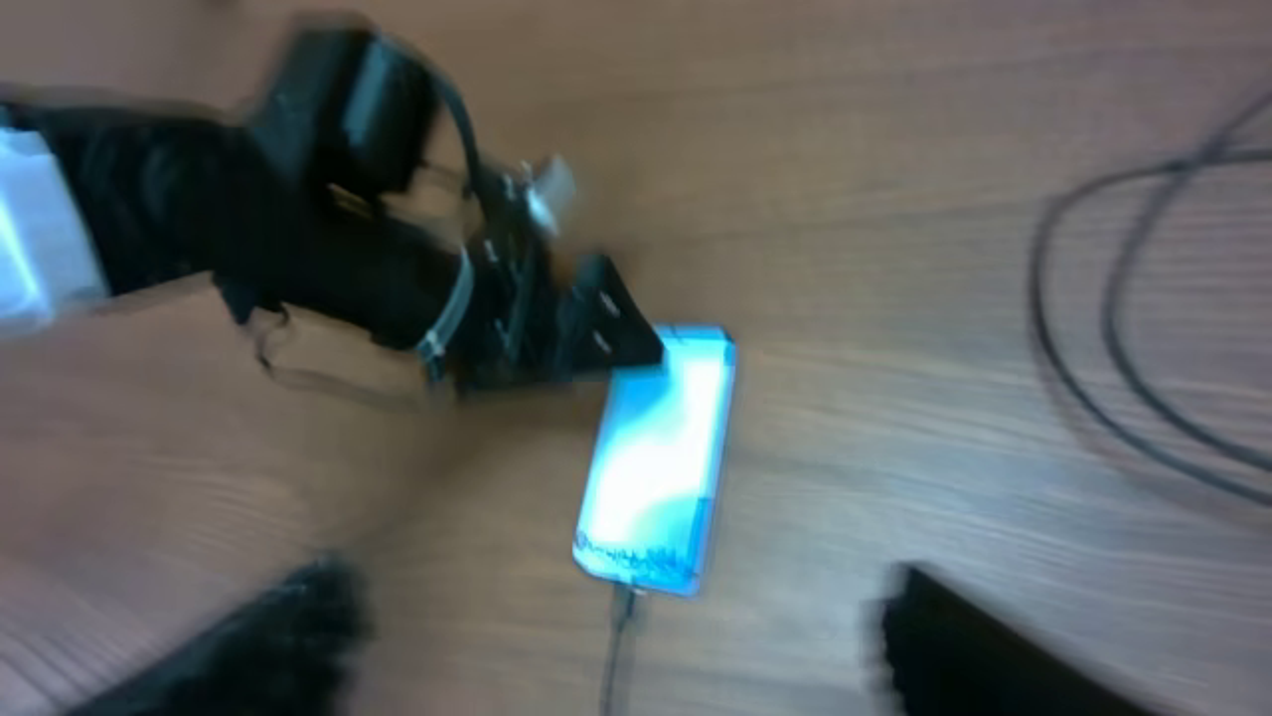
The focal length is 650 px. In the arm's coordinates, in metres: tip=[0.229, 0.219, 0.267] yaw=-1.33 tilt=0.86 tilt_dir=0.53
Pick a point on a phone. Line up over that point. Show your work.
Phone: pixel (642, 530)
Spot straight below the gripper: (801, 608)
Gap right in the image: about -0.086 m
Gap up in the image: about 0.043 m
Image right, in the arm's axes = (cos(yaw), sin(yaw)) = (cos(-1.33), sin(-1.33)) = (0.238, -0.971)
Image up, in the arm's axes = (-sin(yaw), cos(yaw)) = (0.971, 0.238)
Move = gap right * image right + gap up * image up = -0.086 * (0.238, -0.971) + 0.043 * (0.971, 0.238) = (0.021, 0.094) m
Target = tip + move = (0.229, 0.219) + (0.021, 0.094) = (0.250, 0.313) m
Length of the move = sqrt(0.021^2 + 0.094^2) = 0.096 m
Lined up to begin with (within 0.02 m)? 0.096 >= 0.02, so no
